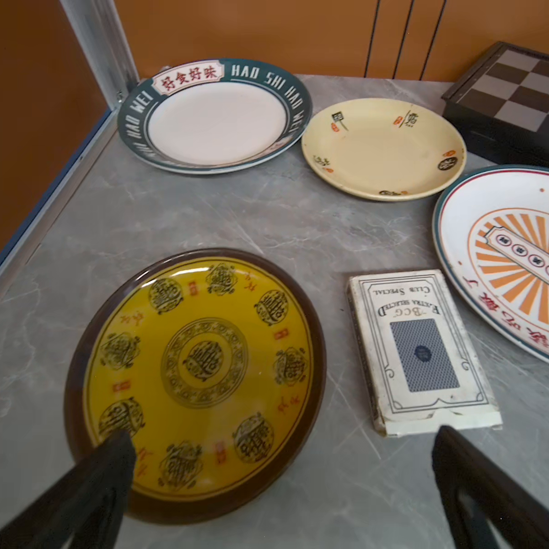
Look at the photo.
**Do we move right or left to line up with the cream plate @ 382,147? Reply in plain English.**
Horizontally, the cream plate @ 382,147 is offset from the gripper to the right.

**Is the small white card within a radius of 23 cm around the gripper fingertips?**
yes

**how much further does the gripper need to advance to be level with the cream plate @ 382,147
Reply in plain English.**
Only counting the approach direction, the cream plate @ 382,147 is forward of the fingertip plane by 27.2 cm.

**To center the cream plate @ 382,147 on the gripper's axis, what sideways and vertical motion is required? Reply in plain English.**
The in-plane displacement from the gripper axis to the cream plate @ 382,147 amounts to 9.9 cm right and 5.1 cm up.

